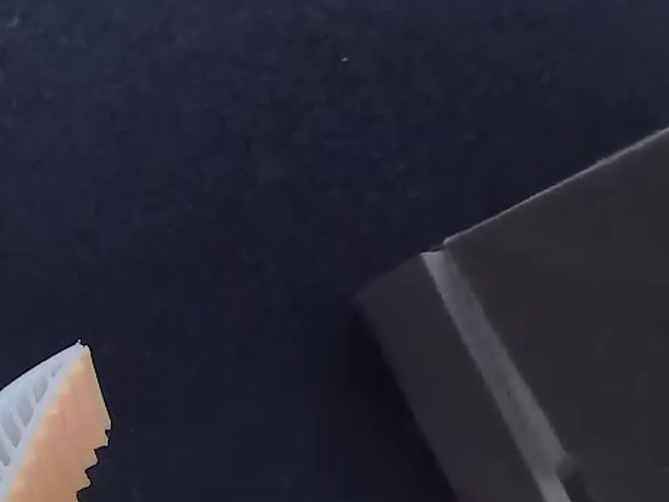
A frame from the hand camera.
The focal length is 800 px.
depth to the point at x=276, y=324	276 millimeters.
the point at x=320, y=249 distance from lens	284 millimeters.
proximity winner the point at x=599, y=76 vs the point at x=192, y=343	The point at x=192, y=343.
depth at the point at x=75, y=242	271 millimeters.
